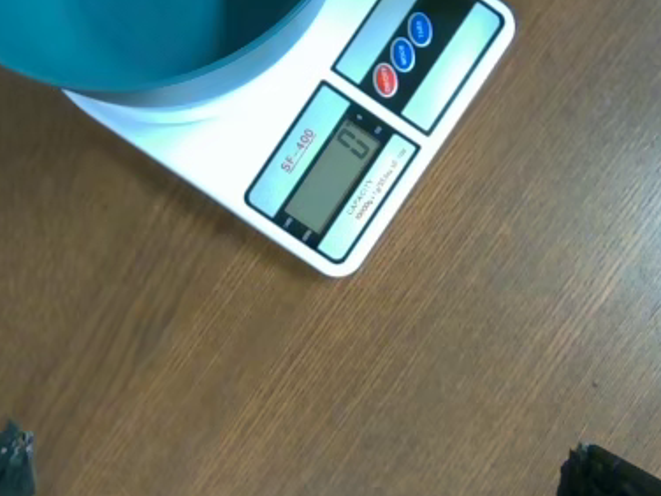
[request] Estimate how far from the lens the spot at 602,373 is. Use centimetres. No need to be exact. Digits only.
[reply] 27
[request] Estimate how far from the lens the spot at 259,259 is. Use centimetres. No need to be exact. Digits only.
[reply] 28
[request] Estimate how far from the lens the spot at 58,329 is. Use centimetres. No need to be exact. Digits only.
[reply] 28
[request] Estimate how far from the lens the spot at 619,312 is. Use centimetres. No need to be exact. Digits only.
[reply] 28
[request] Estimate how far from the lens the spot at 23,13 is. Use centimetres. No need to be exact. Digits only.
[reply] 24
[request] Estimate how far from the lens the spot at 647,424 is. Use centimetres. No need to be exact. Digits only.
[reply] 27
